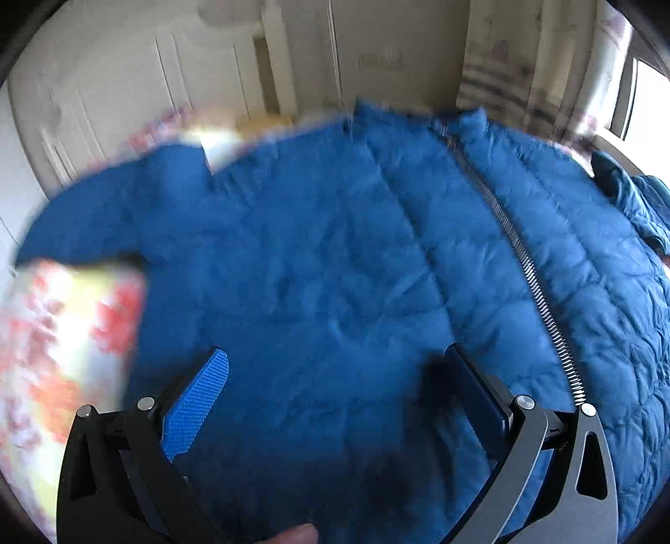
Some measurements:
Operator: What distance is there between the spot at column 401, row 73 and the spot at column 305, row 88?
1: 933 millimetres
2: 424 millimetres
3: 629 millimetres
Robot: 2
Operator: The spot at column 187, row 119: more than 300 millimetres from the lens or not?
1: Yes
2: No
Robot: 1
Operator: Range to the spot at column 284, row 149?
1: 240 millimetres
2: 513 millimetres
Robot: 1
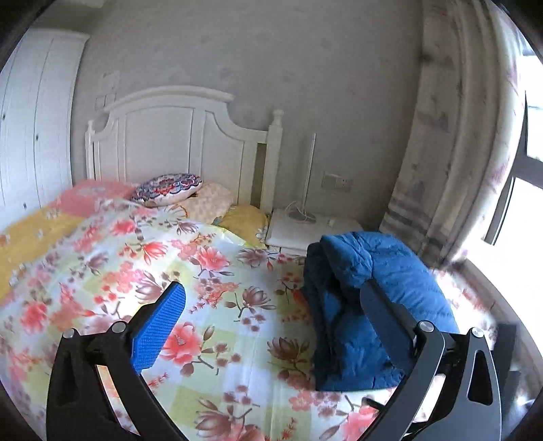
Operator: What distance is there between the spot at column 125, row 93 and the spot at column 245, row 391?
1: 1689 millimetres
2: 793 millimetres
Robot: 1
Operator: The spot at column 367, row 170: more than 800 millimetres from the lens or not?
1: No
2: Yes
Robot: 2
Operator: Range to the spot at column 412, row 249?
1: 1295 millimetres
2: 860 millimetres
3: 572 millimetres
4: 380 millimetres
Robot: 2
